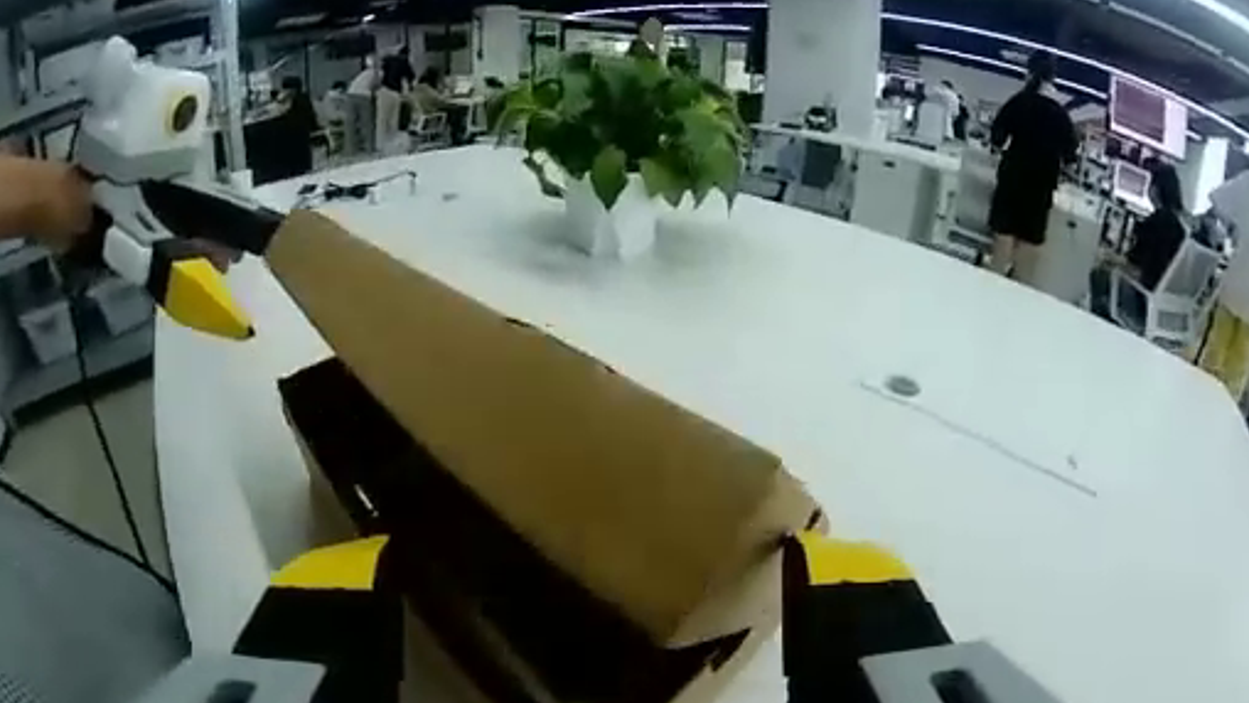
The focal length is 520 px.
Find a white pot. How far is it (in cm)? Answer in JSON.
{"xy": [620, 229], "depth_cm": 73.5}
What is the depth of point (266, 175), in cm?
225.7
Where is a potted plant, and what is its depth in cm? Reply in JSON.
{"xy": [638, 131], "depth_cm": 63.3}
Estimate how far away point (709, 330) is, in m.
0.556
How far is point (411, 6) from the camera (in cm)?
566.6
